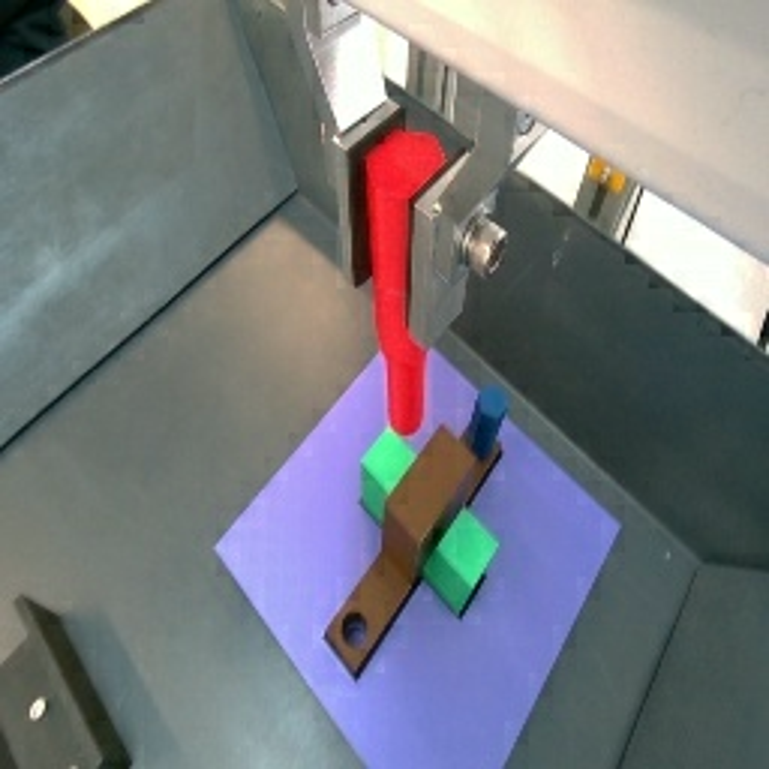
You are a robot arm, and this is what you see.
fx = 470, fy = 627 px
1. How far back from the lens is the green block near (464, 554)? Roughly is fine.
About 31 cm.
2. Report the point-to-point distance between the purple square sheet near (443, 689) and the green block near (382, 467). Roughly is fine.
About 12 cm.
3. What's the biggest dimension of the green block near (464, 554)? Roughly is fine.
About 6 cm.
